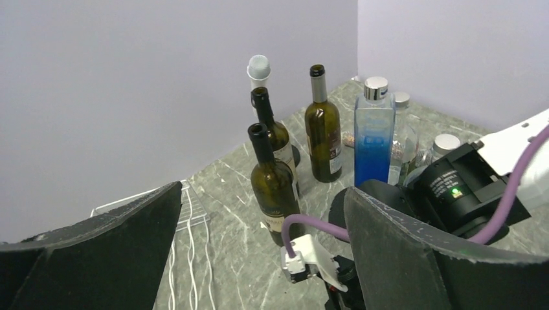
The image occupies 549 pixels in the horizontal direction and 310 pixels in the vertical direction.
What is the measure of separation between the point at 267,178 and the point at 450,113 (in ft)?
2.187

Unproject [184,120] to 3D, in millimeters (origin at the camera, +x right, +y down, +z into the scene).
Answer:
(-230, -94, 722)

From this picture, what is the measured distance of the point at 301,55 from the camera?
84.5cm

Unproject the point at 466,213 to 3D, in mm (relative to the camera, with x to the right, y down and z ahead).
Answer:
(172, 51, 247)

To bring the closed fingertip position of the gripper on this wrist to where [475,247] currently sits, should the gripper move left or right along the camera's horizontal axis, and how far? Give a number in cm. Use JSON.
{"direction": "right", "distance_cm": 6.1}

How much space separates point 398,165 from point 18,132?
753 mm

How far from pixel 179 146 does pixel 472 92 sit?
2.617 feet

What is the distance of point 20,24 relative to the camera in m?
0.462

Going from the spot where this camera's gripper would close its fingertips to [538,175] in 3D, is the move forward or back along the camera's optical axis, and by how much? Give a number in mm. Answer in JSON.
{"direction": "forward", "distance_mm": 74}

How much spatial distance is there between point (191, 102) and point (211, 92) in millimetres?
59

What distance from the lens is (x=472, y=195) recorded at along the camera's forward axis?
25.2cm

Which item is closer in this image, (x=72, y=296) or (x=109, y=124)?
(x=72, y=296)

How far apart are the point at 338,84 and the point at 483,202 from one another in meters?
0.827

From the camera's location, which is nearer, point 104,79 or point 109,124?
point 104,79

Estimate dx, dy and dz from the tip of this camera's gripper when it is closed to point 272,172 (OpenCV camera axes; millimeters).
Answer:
(4, 8, 310)

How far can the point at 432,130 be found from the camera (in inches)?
29.72

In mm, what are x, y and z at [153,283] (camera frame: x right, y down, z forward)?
(-48, 51, 111)

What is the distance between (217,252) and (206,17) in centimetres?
52.9

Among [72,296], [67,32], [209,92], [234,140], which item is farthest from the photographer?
[234,140]

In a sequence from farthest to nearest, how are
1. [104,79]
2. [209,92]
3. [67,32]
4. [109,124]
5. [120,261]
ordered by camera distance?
1. [209,92]
2. [109,124]
3. [104,79]
4. [67,32]
5. [120,261]

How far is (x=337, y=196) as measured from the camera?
30.1 centimetres

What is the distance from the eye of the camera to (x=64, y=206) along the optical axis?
64.5 centimetres

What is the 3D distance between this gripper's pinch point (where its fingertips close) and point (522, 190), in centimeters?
22.8

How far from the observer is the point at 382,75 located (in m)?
0.950

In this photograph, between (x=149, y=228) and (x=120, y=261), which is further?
(x=149, y=228)

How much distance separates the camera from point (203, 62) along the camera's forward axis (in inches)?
26.73

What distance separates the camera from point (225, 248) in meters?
0.613
